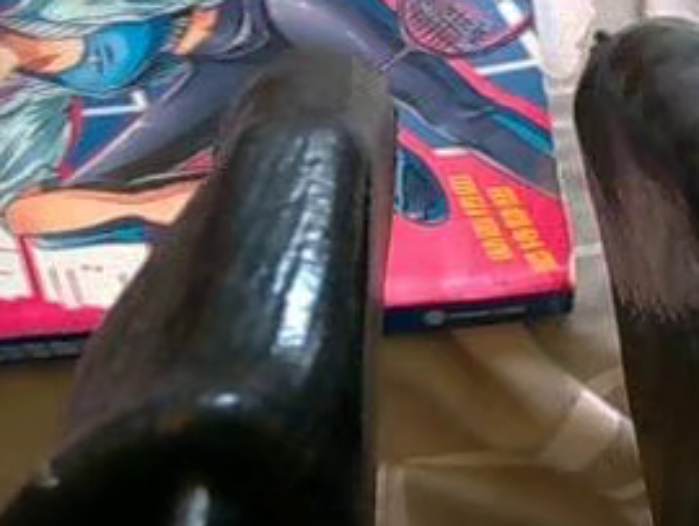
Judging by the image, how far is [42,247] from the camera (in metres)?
0.277

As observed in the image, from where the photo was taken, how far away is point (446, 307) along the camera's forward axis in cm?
25.7

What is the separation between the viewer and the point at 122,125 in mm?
295

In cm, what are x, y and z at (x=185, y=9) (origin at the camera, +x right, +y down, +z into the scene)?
(-4.9, -7.6, 31.6)

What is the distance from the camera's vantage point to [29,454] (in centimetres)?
27.3

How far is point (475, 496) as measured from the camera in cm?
26.4

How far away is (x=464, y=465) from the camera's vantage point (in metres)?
0.262

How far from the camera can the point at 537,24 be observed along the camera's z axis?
12.05 inches

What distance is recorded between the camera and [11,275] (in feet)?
0.898

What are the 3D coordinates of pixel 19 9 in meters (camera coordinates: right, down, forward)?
(-0.099, -0.077, 0.324)

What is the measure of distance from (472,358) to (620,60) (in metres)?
0.173

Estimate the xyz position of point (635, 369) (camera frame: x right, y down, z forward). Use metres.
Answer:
(0.025, 0.009, 0.090)

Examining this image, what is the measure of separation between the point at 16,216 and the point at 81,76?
0.049 m

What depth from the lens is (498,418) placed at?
260mm

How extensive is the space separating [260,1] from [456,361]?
0.417ft
